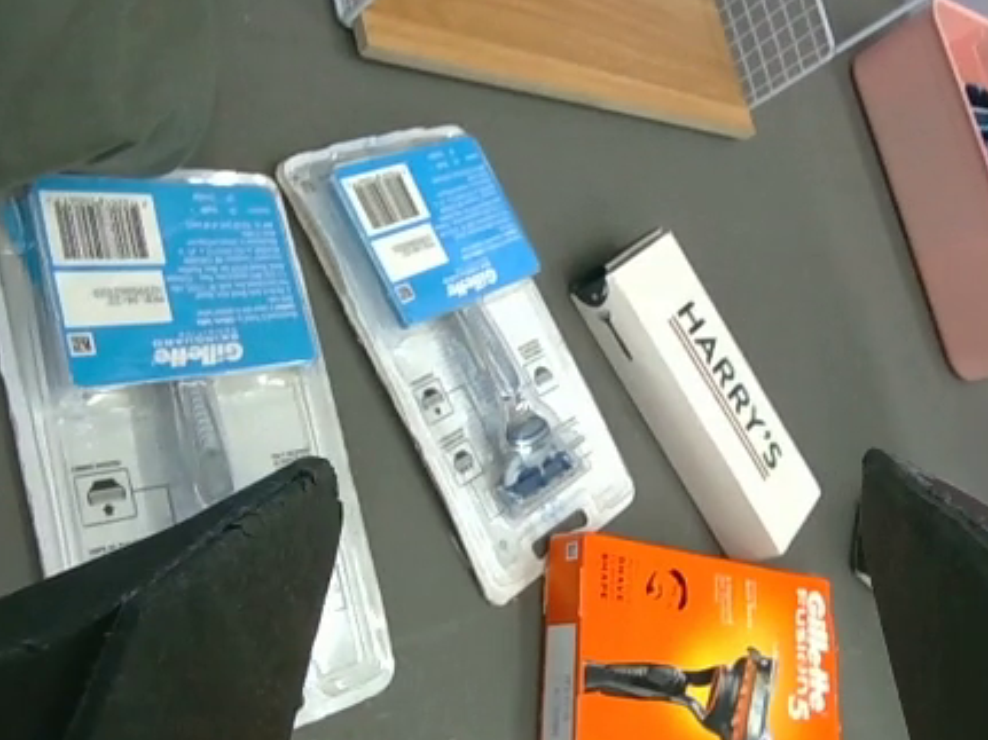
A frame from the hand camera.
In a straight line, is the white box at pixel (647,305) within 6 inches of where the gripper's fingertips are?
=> Nope
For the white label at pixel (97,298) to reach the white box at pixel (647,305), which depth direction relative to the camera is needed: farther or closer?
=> Farther
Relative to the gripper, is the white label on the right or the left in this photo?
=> Left
